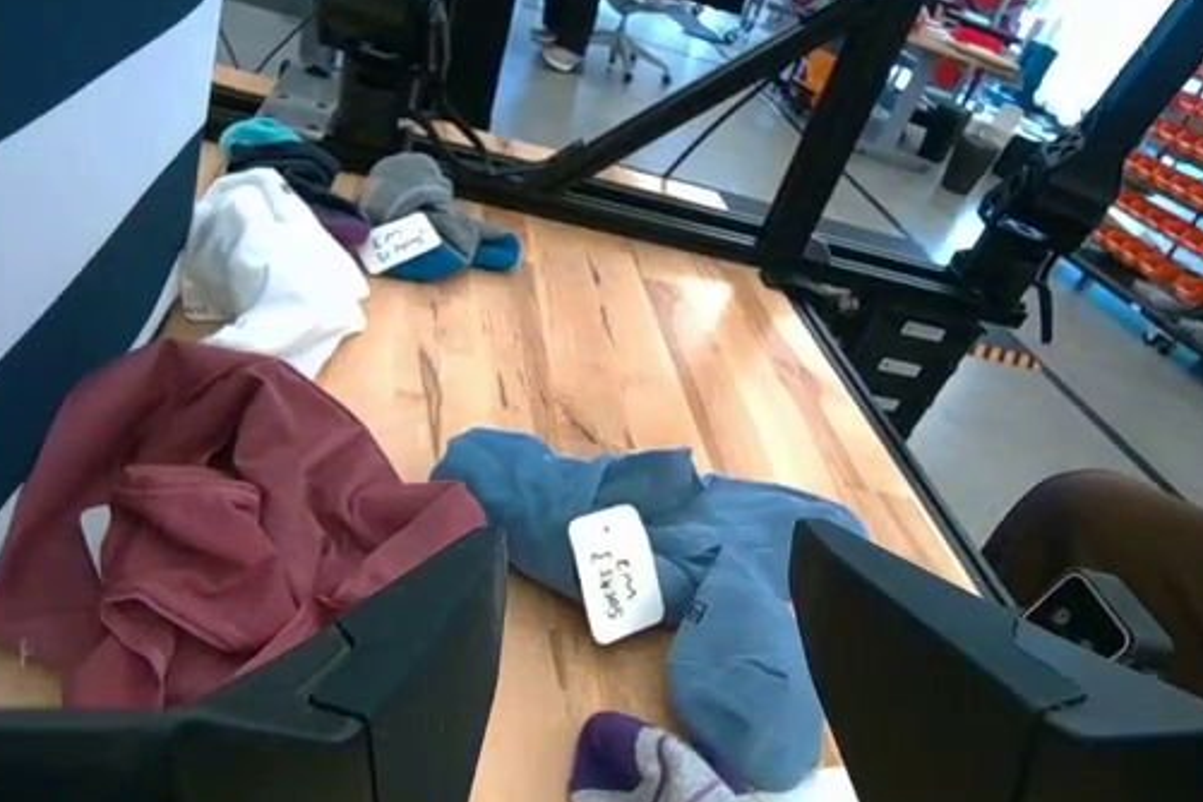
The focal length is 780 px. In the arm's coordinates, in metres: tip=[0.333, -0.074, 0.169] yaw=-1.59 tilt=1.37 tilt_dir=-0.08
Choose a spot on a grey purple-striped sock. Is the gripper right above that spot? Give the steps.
Grey purple-striped sock: pixel (654, 798)
Going straight down, the gripper lands: below the picture
Error right in the picture ≈ 0.054 m
Error up in the picture ≈ 0.061 m
Picture right, in the arm's axes = (cos(yaw), sin(yaw)) = (cos(-1.59), sin(-1.59)) = (-0.019, -1.000)
Picture up, in the arm's axes = (-sin(yaw), cos(yaw)) = (1.000, -0.019)
Move = error right × picture right + error up × picture up = 0.054 × (-0.019, -1.000) + 0.061 × (1.000, -0.019) = (0.060, -0.055) m
Goal = tip + move = (0.333, -0.074) + (0.060, -0.055) = (0.393, -0.129) m
Distance to move = √(0.060² + (-0.055)²) = 0.081 m
Lined up (within 0.02 m)? 0.081 ≥ 0.02, so no
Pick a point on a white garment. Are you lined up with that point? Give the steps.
White garment: pixel (270, 272)
Going straight down, the gripper lands: below the picture
Error right in the picture ≈ -0.143 m
Error up in the picture ≈ 0.285 m
Picture right, in the arm's axes = (cos(yaw), sin(yaw)) = (cos(-1.59), sin(-1.59)) = (-0.019, -1.000)
Picture up, in the arm's axes = (-sin(yaw), cos(yaw)) = (1.000, -0.019)
Move = error right × picture right + error up × picture up = -0.143 × (-0.019, -1.000) + 0.285 × (1.000, -0.019) = (0.288, 0.138) m
Goal = tip + move = (0.333, -0.074) + (0.288, 0.138) = (0.621, 0.064) m
Distance to move = √(0.288² + 0.138²) = 0.319 m
Lined up (within 0.02 m)? 0.319 ≥ 0.02, so no
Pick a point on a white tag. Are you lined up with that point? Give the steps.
White tag: pixel (611, 543)
Going straight down, the gripper lands: below the picture
Error right in the picture ≈ 0.039 m
Error up in the picture ≈ 0.163 m
Picture right, in the arm's axes = (cos(yaw), sin(yaw)) = (cos(-1.59), sin(-1.59)) = (-0.019, -1.000)
Picture up, in the arm's axes = (-sin(yaw), cos(yaw)) = (1.000, -0.019)
Move = error right × picture right + error up × picture up = 0.039 × (-0.019, -1.000) + 0.163 × (1.000, -0.019) = (0.162, -0.042) m
Goal = tip + move = (0.333, -0.074) + (0.162, -0.042) = (0.495, -0.116) m
Distance to move = √(0.162² + (-0.042)²) = 0.167 m
Lined up (within 0.02 m)? 0.167 ≥ 0.02, so no
